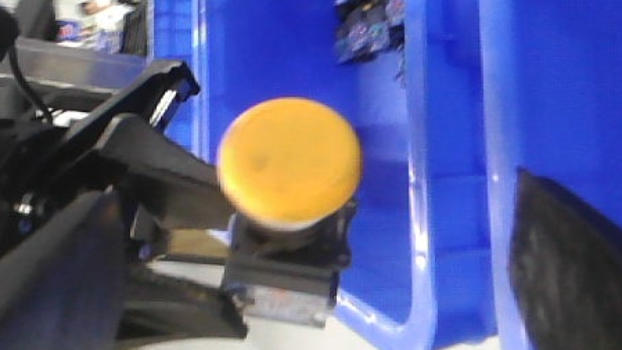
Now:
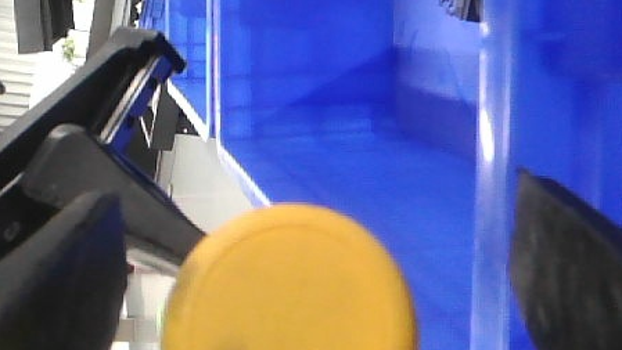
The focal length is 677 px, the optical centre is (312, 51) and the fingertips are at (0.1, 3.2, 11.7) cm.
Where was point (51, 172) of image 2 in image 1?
[117, 140]
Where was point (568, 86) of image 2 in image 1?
[463, 73]
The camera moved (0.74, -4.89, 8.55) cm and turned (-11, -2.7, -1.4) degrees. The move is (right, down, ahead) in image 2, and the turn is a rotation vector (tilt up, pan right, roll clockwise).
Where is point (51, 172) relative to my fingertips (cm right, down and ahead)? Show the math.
Match in image 1: (117, 140)
Lens distortion: small
Corrected for the turn = (117, 140) rotated by (11, 2.7, 1.4) degrees = (152, 5)
Parallax in y = 5 - 172 = -167 px
Pixels from centre = 5 - 51 = -46 px
Depth = (focal length × move down - pixels from centre × move ahead) / parallax = (677 × (-4.89) - (-46) × 8.55) / (-167) = (-3310.53 - (-393.3)) / (-167) = -2917.23 / (-167) = 17.5 cm
Right of the camera = (x - centre x) × depth / focal length = (51 - 312) × 17.5 / 677 = -6.7 cm
Down from the camera = (y - centre y) × depth / focal length = (172 - 51) × 17.5 / 677 = 3.1 cm
Offset = (right, down, depth) - fingertips = (-6.7, 3.1, 17.5) - (0.1, 3.2, 11.7) = (-6.8, -0.1, 5.8) cm
If I closed now, would that point be between the fingertips? no
